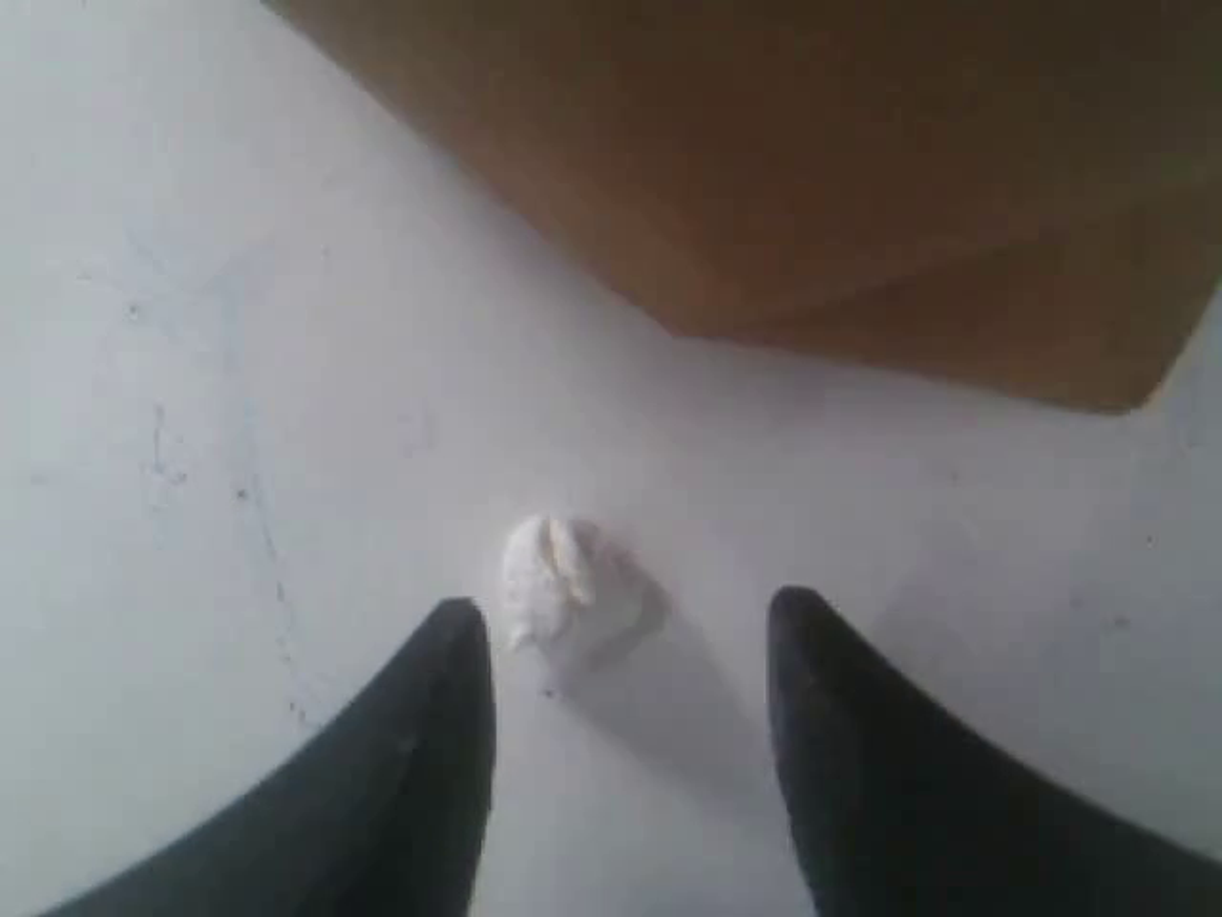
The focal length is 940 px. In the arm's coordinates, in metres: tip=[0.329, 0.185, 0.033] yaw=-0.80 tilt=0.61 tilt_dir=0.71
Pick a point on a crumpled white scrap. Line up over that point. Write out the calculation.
Crumpled white scrap: at (552, 575)
Going straight down, the gripper lands at: (647, 684)
Offset right in the image ≈ -0.015 m
Offset up in the image ≈ 0.016 m
Image right, in the arm's axes = (cos(yaw), sin(yaw)) = (cos(-0.80), sin(-0.80)) = (0.697, -0.717)
Image up, in the arm's axes = (-sin(yaw), cos(yaw)) = (0.717, 0.697)
Move = offset right · image right + offset up · image up = -0.015 · (0.697, -0.717) + 0.016 · (0.717, 0.697) = (0.001, 0.022) m
Goal = tip + move = (0.329, 0.185) + (0.001, 0.022) = (0.330, 0.207) m
Distance to move = √(0.001² + 0.022²) = 0.022 m
Lined up to begin with (within 0.02 m)? 0.022 ≥ 0.02, so no
